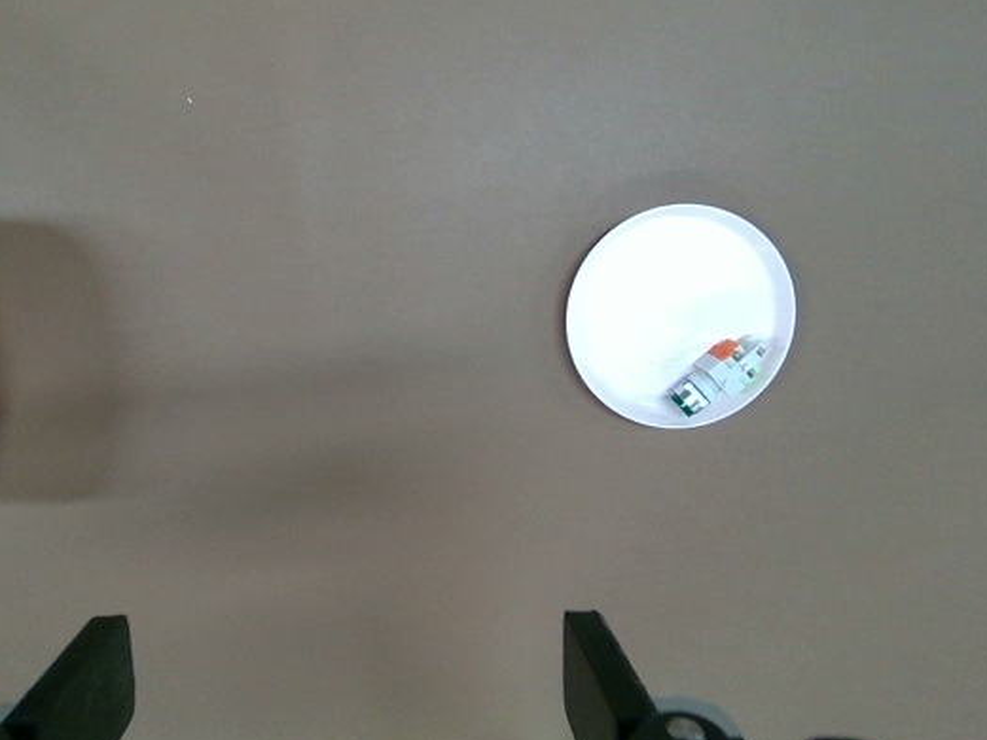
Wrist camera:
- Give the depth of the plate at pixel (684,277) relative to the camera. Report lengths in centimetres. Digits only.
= 60.3
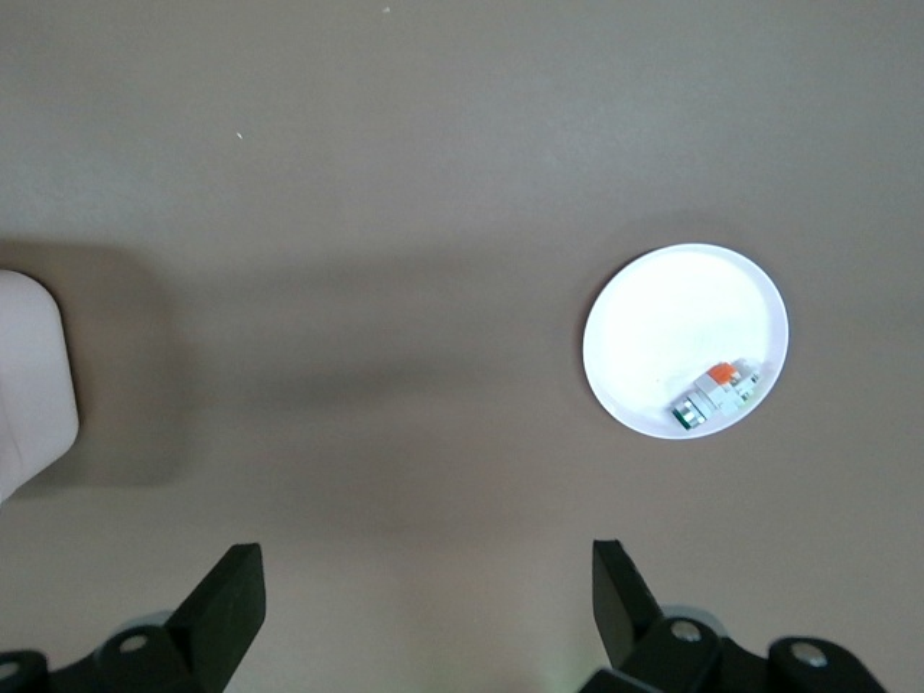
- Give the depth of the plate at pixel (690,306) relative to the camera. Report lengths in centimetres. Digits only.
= 51.1
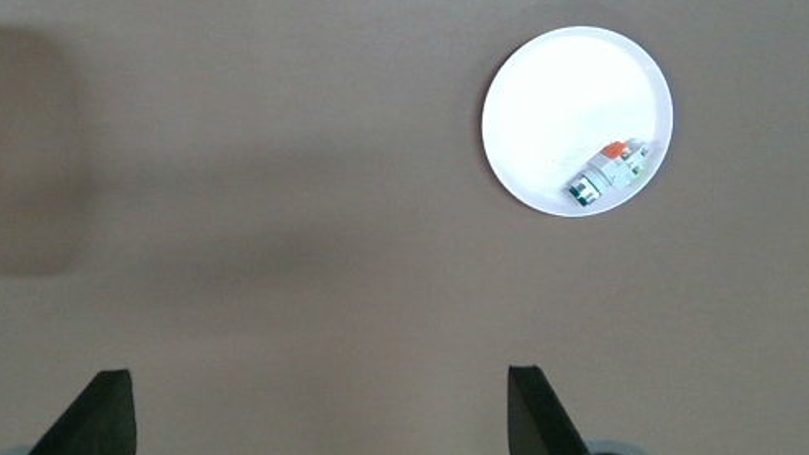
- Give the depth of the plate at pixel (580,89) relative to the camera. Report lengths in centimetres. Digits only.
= 61.9
